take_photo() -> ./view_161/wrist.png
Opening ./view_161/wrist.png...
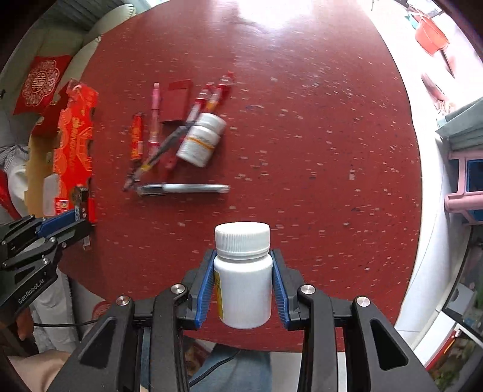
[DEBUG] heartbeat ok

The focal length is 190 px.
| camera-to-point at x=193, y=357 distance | 42.1 cm |
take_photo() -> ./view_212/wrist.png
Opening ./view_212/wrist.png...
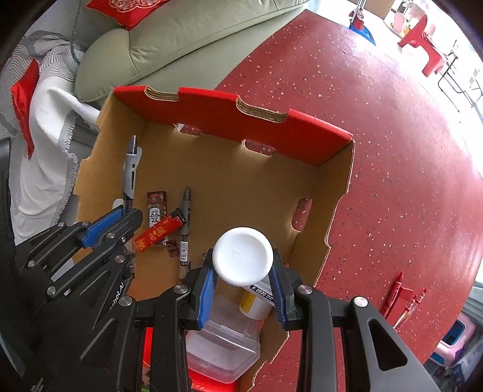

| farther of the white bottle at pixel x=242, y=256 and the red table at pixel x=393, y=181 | the red table |
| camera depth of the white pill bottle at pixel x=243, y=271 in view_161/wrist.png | 8.9 cm |
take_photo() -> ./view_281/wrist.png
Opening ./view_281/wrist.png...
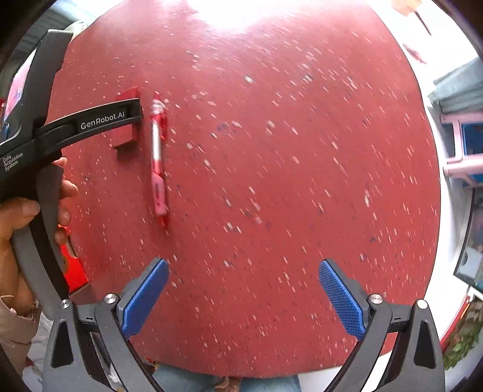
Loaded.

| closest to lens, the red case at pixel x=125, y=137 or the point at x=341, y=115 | the point at x=341, y=115 |
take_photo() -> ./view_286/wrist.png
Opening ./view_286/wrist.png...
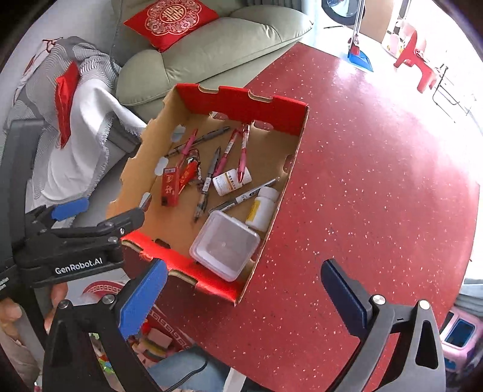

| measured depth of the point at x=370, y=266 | 25.6 cm |
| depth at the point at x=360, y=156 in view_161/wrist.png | 18.9 cm |
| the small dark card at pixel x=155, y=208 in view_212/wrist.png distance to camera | 20.7 cm |
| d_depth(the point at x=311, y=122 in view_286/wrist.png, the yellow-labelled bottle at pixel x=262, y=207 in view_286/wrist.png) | 5.5 cm |
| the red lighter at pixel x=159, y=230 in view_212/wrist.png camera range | 19.6 cm |
